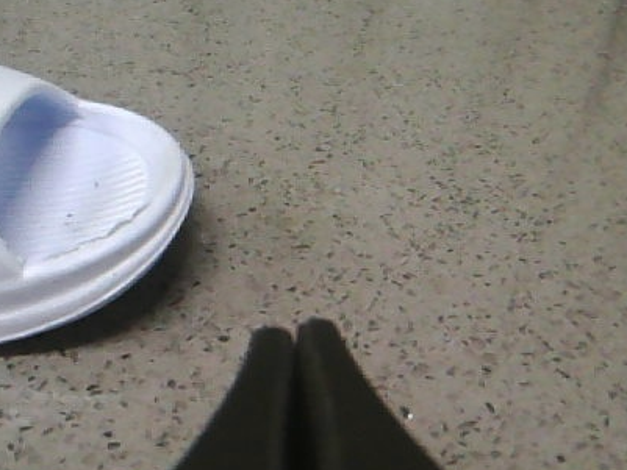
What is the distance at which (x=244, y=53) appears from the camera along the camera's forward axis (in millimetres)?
339

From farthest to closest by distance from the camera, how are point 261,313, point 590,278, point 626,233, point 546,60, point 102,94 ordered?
point 546,60, point 102,94, point 626,233, point 590,278, point 261,313

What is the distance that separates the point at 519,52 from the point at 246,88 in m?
0.138

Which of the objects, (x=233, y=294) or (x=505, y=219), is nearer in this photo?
(x=233, y=294)

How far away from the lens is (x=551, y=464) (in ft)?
0.574

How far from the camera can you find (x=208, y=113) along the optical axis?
0.293 metres

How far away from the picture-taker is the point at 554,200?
26.0 cm

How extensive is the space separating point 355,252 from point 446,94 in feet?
0.389

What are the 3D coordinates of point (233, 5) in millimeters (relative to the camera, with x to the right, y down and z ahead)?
(-41, -118, 386)

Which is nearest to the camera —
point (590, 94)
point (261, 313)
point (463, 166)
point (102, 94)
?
point (261, 313)

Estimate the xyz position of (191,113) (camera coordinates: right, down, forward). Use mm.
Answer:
(-47, -47, 292)

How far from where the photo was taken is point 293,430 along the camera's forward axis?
88mm

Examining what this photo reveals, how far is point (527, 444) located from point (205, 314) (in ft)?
0.278

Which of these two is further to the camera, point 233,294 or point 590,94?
point 590,94

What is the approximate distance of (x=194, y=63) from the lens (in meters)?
0.328

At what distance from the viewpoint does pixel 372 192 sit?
256 mm

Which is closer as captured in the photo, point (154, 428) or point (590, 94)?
point (154, 428)

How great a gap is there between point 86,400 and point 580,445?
0.370 ft

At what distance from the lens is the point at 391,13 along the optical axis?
15.48 inches

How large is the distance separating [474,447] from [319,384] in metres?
0.094

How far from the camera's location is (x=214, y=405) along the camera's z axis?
18.1 cm

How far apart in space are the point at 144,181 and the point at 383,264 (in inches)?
2.87

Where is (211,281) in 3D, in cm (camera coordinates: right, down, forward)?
(-2.8, 1.3, 21.4)
